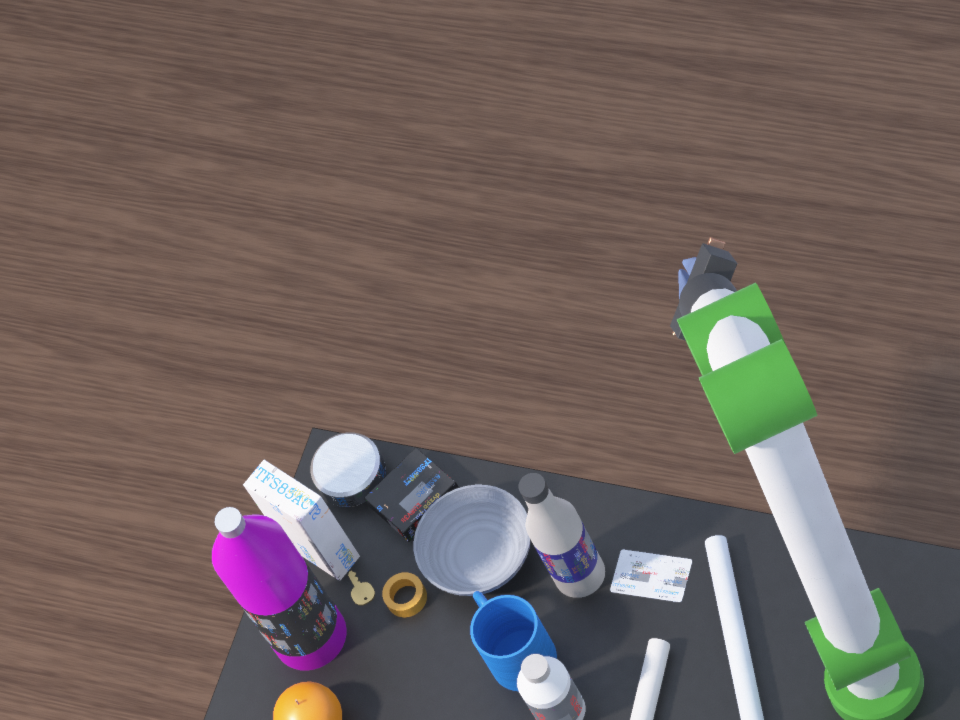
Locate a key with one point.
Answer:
[361, 590]

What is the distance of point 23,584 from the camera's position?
5.545m

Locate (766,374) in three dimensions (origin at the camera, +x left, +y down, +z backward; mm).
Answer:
(-272, 14, -3542)

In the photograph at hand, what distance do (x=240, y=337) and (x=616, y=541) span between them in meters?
1.487

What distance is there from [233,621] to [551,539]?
137.1 centimetres

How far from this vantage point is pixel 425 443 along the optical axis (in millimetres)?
5486

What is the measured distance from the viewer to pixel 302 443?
18.174 feet

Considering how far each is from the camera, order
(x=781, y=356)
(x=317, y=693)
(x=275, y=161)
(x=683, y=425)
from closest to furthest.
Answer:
(x=781, y=356) < (x=317, y=693) < (x=683, y=425) < (x=275, y=161)

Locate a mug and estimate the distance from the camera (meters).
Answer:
(508,636), 4.257 meters

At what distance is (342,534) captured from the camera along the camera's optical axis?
4.303m

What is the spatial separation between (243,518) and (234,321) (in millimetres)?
1621

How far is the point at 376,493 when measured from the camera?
4.364 metres

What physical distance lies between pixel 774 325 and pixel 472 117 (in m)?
2.069

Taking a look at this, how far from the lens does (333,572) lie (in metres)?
4.332

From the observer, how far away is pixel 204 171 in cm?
582.0

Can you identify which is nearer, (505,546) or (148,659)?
(505,546)

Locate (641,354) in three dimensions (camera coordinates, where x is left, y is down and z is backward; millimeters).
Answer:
(-237, -8, -5465)

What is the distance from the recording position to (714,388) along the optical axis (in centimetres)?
354.9

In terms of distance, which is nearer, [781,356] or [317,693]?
[781,356]
